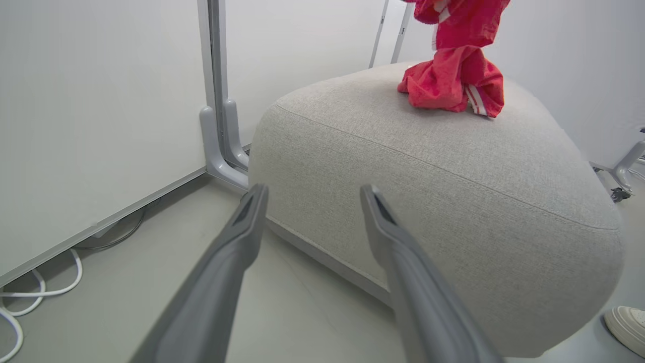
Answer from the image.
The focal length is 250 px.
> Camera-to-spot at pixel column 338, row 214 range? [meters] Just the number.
0.378
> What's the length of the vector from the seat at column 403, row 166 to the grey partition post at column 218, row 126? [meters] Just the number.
0.526
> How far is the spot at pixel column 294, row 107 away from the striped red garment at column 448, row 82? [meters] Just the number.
0.232
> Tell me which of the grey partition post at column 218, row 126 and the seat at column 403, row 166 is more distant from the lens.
grey partition post
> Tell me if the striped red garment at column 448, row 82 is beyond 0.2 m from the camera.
Yes.
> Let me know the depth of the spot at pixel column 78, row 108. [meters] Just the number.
0.373
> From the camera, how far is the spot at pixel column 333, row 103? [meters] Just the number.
0.400
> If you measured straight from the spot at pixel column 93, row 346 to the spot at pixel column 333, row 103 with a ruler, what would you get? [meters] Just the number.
0.547
